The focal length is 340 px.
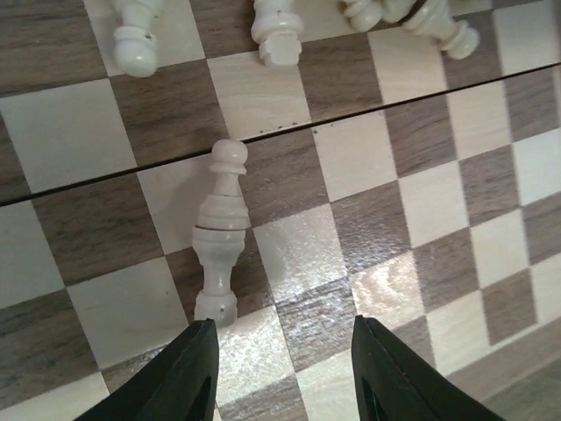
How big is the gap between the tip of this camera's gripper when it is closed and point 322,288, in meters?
0.039

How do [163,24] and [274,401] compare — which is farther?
[274,401]

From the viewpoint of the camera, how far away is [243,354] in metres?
0.125

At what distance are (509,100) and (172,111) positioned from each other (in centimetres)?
14.2

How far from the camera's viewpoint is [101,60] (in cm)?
10.3

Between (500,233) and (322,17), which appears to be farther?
(500,233)

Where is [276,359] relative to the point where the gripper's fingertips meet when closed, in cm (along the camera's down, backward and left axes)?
(2.0, -3.4, 0.3)

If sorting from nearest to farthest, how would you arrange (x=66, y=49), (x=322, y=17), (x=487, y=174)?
(x=66, y=49) → (x=322, y=17) → (x=487, y=174)

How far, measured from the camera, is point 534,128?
0.508ft

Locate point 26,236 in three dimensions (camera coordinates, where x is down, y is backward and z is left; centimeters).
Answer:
(0.7, -10.1, 7.7)

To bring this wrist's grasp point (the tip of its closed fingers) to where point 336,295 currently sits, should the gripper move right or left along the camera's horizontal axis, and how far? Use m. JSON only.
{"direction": "right", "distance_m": 0.020}

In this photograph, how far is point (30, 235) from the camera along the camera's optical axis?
10.2cm

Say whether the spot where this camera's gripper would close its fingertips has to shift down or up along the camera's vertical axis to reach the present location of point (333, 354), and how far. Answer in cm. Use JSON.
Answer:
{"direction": "down", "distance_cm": 2.1}

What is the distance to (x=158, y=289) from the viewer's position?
0.114 m

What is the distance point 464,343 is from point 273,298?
0.095m

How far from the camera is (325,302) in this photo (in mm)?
132

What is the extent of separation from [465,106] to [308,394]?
0.134 m

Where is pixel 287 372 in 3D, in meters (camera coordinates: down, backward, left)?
(0.061, -0.131, -0.001)

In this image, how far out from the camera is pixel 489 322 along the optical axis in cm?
15.8

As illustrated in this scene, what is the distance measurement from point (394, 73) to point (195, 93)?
7.6cm

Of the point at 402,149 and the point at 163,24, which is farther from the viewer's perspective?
the point at 402,149

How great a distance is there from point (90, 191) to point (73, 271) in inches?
1.00

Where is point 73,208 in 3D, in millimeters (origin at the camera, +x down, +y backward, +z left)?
(-2, -104, 65)

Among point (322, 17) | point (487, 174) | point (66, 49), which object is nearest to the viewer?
point (66, 49)

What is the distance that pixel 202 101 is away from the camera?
113mm

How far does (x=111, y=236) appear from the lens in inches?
4.26

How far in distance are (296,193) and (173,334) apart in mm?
65
